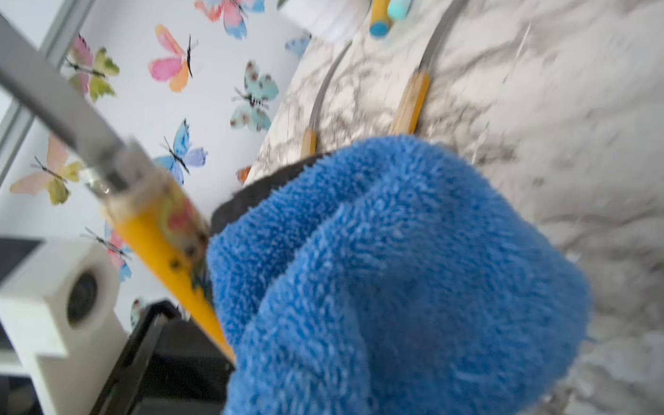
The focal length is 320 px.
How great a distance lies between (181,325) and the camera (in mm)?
163

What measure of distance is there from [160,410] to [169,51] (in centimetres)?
67.6

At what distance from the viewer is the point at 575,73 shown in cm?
22.3

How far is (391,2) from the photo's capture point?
1.368 feet

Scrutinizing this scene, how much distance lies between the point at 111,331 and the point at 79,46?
0.635 meters

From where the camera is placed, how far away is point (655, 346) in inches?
5.89

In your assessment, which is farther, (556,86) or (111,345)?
(556,86)

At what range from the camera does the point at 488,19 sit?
30.4 centimetres

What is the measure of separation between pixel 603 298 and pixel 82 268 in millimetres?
233

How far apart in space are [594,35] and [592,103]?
0.167ft

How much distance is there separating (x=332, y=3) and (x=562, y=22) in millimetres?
331

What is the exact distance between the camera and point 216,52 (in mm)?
667

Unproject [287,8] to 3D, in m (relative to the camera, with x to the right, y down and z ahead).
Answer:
(-0.071, -0.287, 0.485)

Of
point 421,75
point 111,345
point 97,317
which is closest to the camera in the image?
point 97,317

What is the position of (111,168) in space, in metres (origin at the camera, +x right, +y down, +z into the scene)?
(-0.061, -0.010, 0.081)

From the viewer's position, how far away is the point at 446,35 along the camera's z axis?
344mm

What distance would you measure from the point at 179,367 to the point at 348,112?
1.182ft

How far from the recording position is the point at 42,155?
0.543 m

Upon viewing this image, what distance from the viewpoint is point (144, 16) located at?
1.937 feet

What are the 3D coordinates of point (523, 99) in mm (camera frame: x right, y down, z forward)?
(138, -74, 246)

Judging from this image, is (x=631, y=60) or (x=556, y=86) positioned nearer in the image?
(x=631, y=60)

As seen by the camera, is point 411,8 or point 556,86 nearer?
point 556,86

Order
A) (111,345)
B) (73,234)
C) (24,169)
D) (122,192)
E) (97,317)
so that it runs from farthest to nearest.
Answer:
(73,234) > (24,169) > (111,345) > (97,317) > (122,192)
